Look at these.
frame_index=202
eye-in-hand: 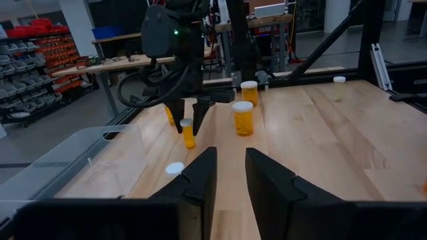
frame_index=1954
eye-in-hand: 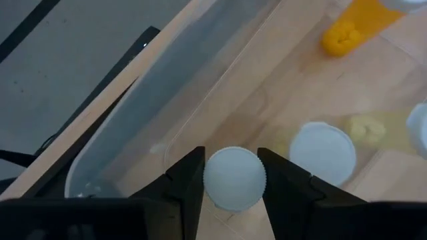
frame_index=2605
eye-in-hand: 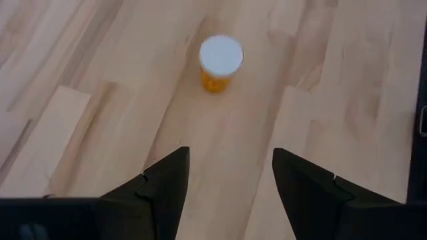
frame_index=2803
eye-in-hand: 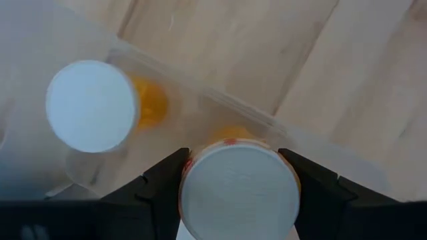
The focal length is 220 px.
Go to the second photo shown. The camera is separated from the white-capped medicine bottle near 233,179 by 8.8 cm.
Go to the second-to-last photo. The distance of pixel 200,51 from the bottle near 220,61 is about 2.3 cm.
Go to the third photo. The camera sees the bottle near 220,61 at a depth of 22.2 cm.
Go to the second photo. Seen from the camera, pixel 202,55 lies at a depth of 14.2 cm.
